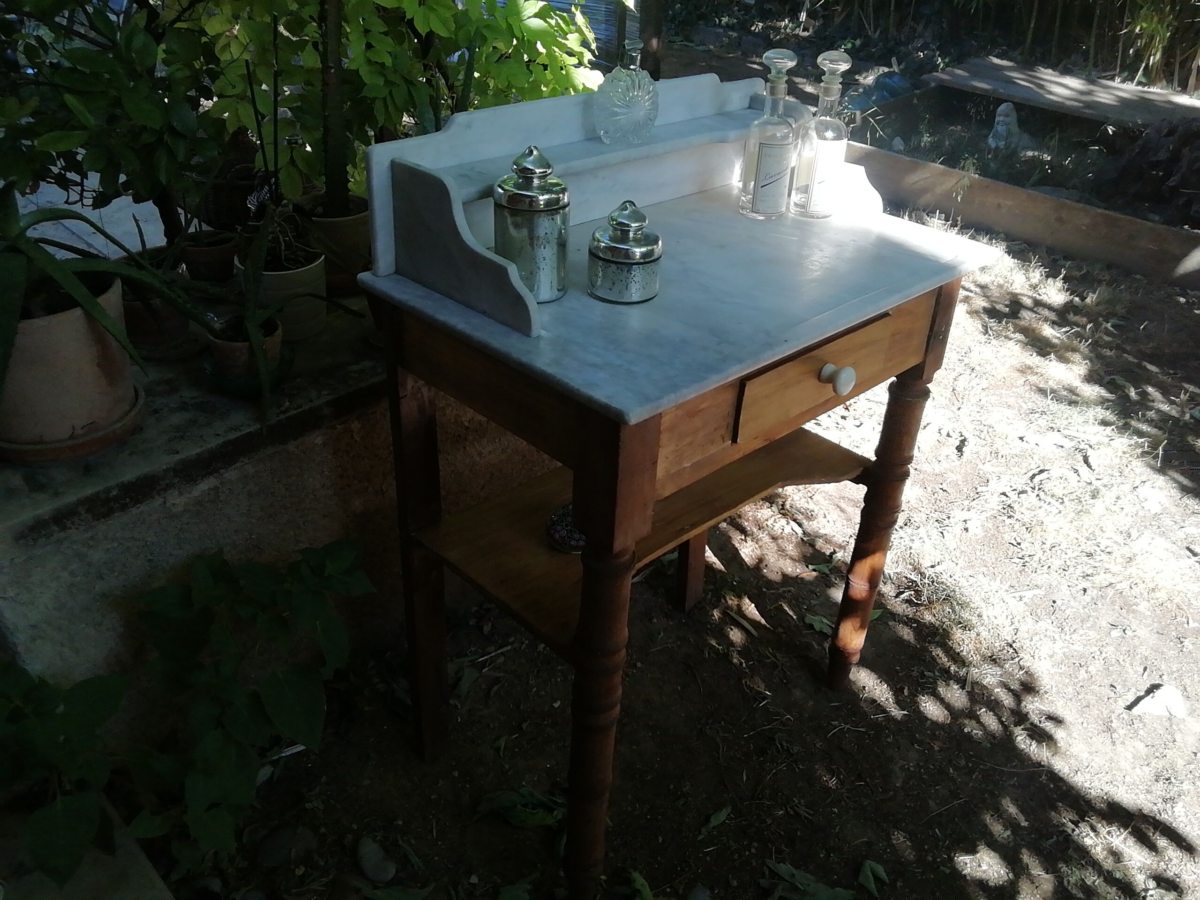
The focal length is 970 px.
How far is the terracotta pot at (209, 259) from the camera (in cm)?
171.4
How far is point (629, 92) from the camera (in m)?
1.22
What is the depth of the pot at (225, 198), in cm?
192.8
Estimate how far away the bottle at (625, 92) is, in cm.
125.4
